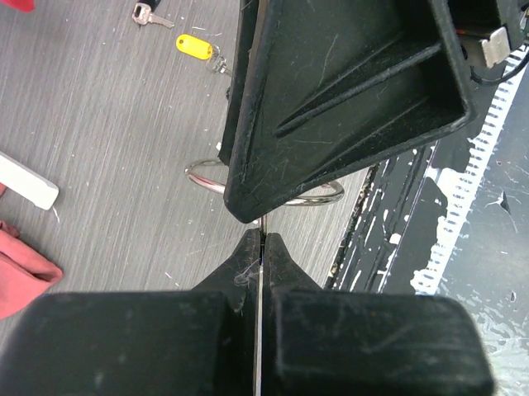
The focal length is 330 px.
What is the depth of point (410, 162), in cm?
41.1
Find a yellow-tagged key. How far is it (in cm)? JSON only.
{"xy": [192, 45], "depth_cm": 41.0}
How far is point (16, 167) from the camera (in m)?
0.41
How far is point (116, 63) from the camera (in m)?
0.42
